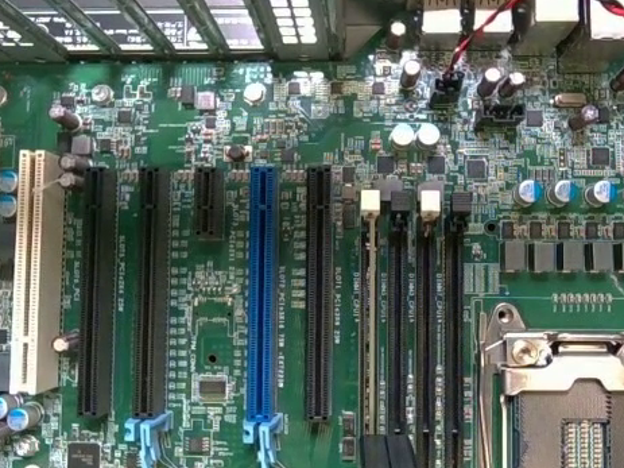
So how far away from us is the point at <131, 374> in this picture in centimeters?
Approximately 19.9 centimeters
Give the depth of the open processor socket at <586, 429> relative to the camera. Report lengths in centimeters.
Approximately 18.1 centimeters
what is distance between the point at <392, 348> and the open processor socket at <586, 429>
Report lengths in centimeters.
Approximately 7.5 centimeters
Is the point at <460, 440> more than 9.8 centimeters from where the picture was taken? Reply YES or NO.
YES
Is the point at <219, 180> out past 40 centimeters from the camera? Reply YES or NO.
NO
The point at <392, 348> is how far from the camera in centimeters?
Approximately 19.0 centimeters
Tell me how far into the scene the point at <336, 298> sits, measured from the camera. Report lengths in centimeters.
Approximately 19.5 centimeters
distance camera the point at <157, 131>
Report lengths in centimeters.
Approximately 20.8 centimeters
